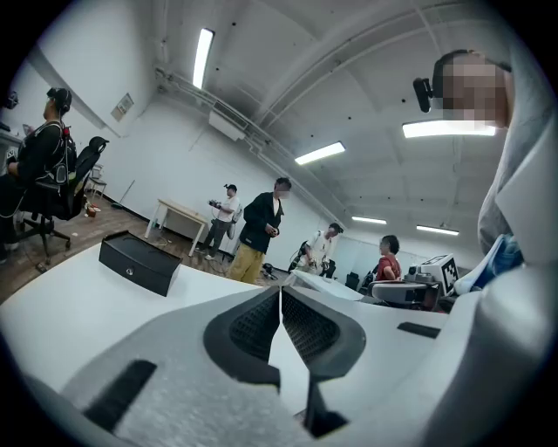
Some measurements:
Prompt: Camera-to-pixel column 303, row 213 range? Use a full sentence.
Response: From where the picture was taken, pixel column 303, row 213 is about 4.59 meters away.

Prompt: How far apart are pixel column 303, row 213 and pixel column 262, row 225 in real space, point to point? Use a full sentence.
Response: A straight line from pixel column 303, row 213 to pixel column 262, row 225 would be 3.34 meters long.

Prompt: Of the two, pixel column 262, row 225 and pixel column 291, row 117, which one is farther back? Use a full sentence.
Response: Comparing pixel column 262, row 225 with pixel column 291, row 117, the object at greater depth is pixel column 291, row 117.

